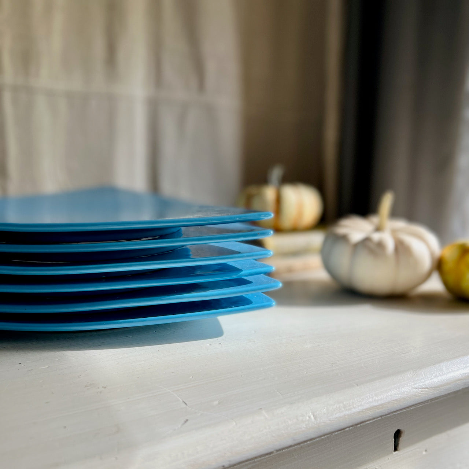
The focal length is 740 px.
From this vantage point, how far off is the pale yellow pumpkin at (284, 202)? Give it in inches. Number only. 27
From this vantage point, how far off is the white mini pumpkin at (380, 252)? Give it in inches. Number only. 20
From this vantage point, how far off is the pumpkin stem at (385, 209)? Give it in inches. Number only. 21
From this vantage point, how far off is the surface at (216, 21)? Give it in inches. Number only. 29
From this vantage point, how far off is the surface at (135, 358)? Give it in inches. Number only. 15
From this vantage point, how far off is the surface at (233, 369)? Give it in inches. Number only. 15
